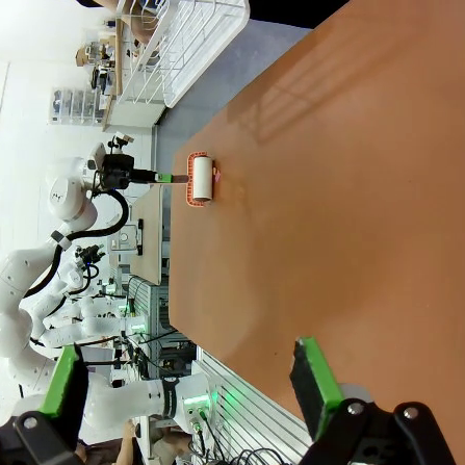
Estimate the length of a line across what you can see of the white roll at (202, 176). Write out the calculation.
Real size ≈ 11.2 cm
Opposite edges: (202, 156), (202, 201)
Size in pixels = 201 − 156 = 45 px
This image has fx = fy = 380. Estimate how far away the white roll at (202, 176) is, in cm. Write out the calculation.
Depth = focal length × real size / size in pixels = 380 × 11.2 / 45 = 94.6 cm
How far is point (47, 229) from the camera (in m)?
3.101
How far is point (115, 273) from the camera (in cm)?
305.7
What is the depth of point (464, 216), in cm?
29.0
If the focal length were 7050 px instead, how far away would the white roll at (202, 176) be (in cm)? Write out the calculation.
Depth = focal length × real size / size in pixels = 7050 × 11.2 / 45 = 1754.7 cm
